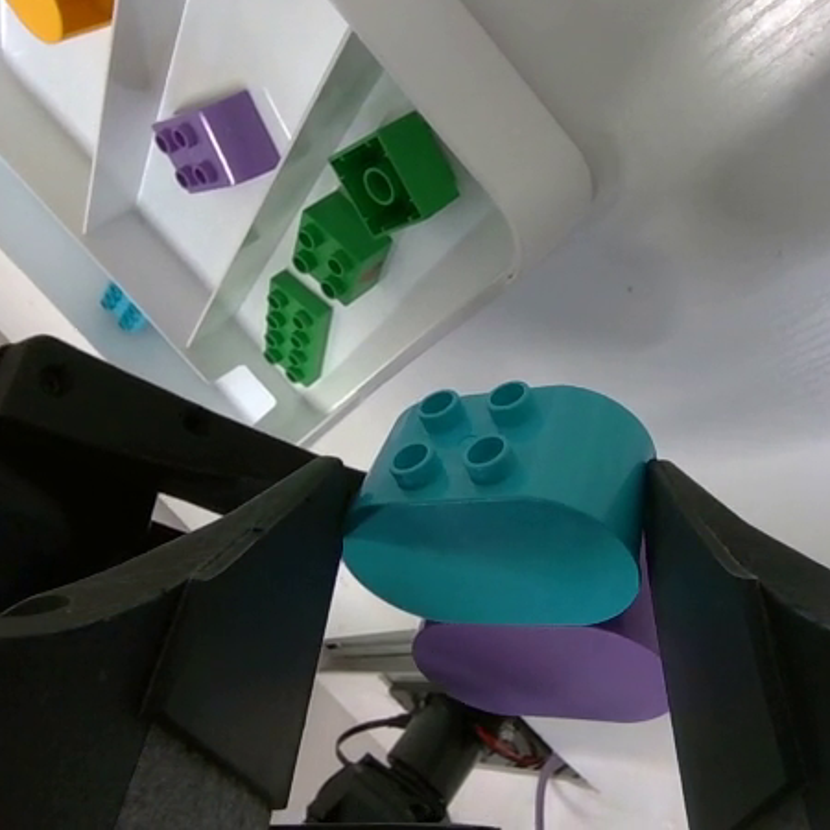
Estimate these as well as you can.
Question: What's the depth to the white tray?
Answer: around 8 inches

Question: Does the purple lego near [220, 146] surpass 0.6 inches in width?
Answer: yes

